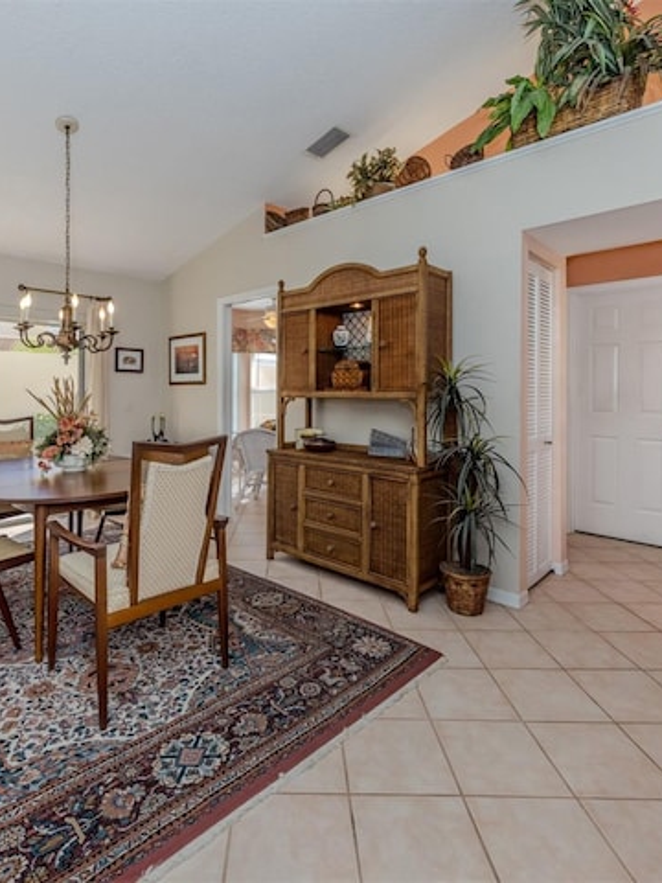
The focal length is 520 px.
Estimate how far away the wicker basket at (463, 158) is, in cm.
313.1
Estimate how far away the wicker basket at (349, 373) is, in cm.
346.7
